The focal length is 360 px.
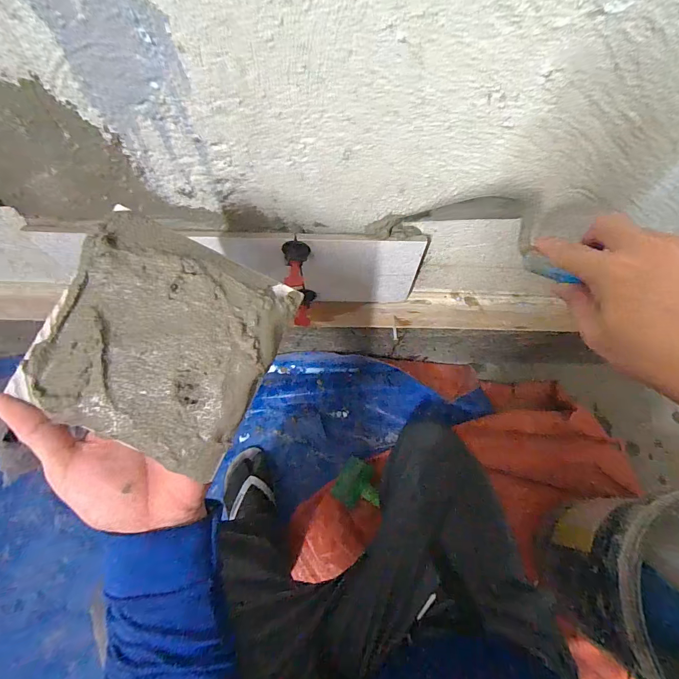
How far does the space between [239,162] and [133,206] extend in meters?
0.133

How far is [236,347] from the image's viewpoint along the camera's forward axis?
247 millimetres

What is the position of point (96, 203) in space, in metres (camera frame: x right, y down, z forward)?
(-0.251, -0.143, 0.383)

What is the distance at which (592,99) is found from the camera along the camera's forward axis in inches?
10.29

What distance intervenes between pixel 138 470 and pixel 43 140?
29.0 cm

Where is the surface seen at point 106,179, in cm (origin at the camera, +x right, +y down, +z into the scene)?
(-22.1, -15.4, 35.1)

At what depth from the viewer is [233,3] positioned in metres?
0.217

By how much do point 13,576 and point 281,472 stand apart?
0.586 m

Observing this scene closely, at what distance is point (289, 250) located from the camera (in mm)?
419

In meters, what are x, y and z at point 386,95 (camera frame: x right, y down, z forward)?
(0.036, -0.184, 0.267)

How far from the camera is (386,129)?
0.964 ft

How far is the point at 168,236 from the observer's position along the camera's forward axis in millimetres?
263

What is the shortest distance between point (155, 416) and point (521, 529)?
841 mm

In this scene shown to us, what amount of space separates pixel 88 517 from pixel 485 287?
1.766ft

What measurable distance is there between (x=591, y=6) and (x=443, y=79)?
91mm

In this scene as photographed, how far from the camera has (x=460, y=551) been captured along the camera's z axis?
1.667ft

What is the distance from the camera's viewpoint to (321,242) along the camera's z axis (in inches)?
16.45

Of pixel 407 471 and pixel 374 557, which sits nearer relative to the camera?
pixel 374 557

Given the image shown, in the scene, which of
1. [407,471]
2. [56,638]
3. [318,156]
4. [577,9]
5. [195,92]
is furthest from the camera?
[56,638]

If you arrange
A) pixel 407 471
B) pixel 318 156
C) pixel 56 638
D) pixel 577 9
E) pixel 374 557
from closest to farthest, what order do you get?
pixel 577 9 → pixel 318 156 → pixel 374 557 → pixel 407 471 → pixel 56 638

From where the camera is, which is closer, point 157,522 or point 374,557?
point 157,522

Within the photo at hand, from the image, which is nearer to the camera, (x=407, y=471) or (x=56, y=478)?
(x=56, y=478)

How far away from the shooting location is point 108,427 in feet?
0.807
